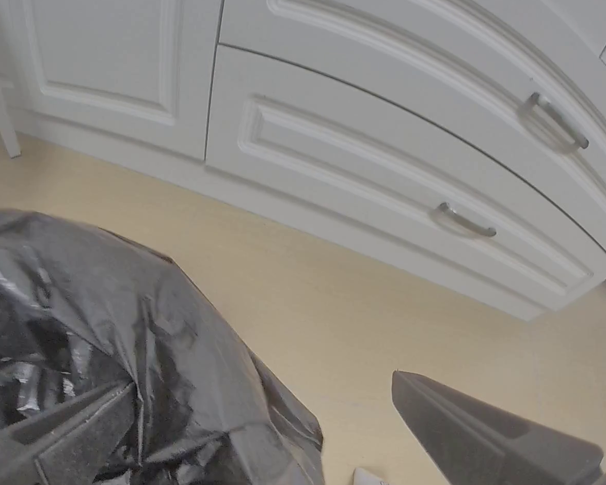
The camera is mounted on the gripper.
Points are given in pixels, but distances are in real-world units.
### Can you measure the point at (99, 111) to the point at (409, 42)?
44.7cm

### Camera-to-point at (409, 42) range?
22.8cm

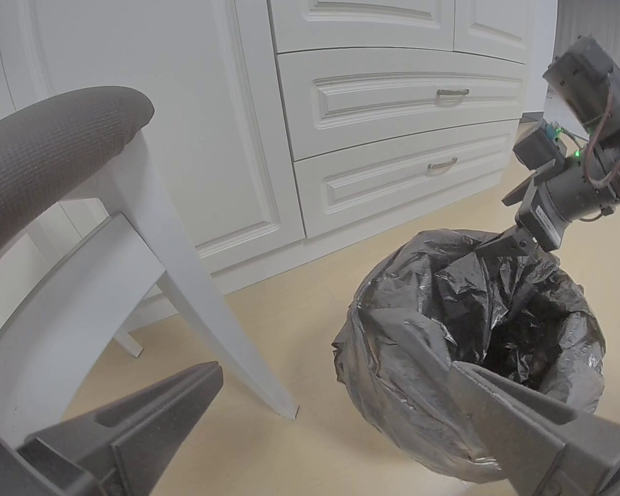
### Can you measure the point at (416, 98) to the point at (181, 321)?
71.1cm

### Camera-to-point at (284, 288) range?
56.8cm

